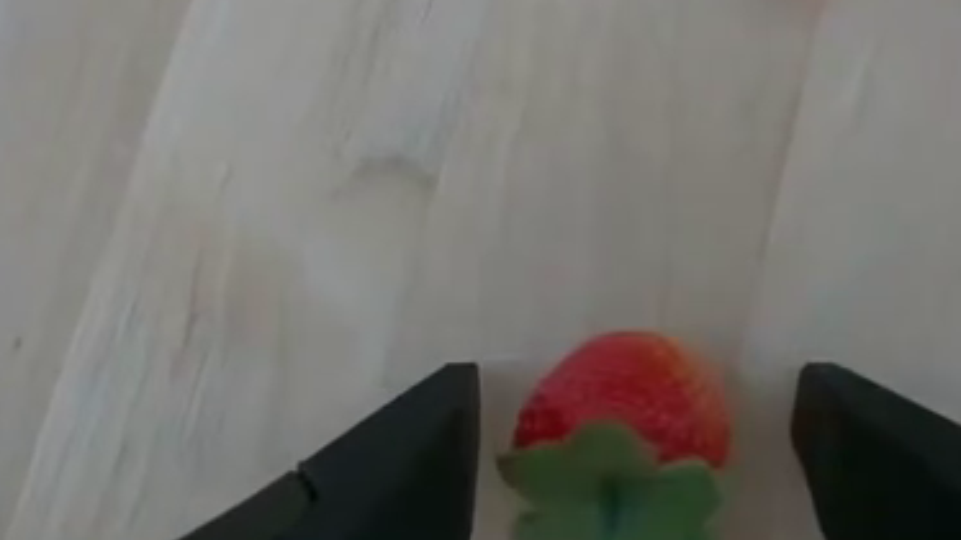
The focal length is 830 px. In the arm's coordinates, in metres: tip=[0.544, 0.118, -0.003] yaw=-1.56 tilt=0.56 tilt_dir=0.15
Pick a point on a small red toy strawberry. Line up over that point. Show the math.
Small red toy strawberry: pixel (623, 405)
Spot straight below the gripper: (648, 407)
Offset right in the picture ~ -0.003 m
Offset up in the picture ~ 0.000 m
Picture right, in the arm's axes = (cos(yaw), sin(yaw)) = (cos(-1.56), sin(-1.56)) = (0.011, -1.000)
Picture up, in the arm's axes = (-sin(yaw), cos(yaw)) = (1.000, 0.011)
Move = offset right * picture right + offset up * picture up = -0.003 * (0.011, -1.000) + 0.000 * (1.000, 0.011) = (0.000, 0.003) m
Goal = tip + move = (0.544, 0.118) + (0.000, 0.003) = (0.544, 0.121) m
Distance to move = sqrt(0.000**2 + 0.003**2) = 0.003 m
Lined up before moving (within 0.02 m)? 0.003 < 0.02, so yes
